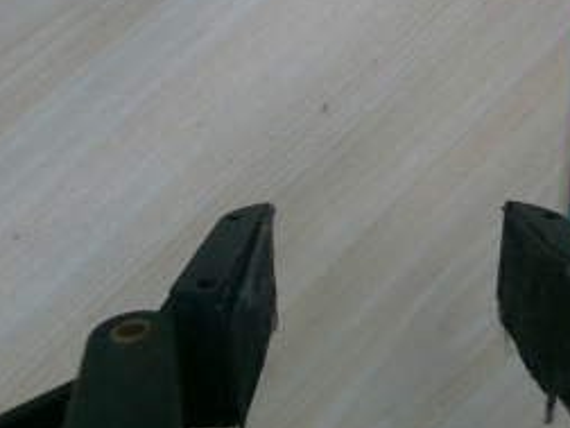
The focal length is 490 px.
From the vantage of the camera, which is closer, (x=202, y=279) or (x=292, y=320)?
(x=202, y=279)

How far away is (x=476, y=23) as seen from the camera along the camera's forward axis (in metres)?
0.169

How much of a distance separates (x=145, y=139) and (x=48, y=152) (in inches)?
1.17

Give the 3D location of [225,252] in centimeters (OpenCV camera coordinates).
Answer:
(-1.0, 0.6, 8.4)

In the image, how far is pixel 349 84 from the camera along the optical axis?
0.550ft

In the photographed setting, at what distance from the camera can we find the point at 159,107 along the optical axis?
0.545 feet

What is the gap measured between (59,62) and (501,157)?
0.151m

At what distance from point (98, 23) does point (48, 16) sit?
0.015 meters

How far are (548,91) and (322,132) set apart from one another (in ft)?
0.282

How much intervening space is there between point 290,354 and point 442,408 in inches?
2.18

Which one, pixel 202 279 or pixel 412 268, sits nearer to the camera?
pixel 202 279

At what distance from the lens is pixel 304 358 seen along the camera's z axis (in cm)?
16.3

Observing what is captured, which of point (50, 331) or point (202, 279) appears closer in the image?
point (202, 279)

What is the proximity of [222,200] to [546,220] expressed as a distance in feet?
0.343

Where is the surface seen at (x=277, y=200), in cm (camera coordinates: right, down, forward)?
(-0.2, -0.5, 16.5)

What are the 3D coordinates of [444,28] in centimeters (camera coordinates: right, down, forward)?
(5.7, -6.7, 16.9)

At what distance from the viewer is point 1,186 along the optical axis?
16.4 cm

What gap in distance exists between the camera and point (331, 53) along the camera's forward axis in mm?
168

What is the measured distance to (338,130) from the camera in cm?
16.7

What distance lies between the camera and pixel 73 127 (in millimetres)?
165

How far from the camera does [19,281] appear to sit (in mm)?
163
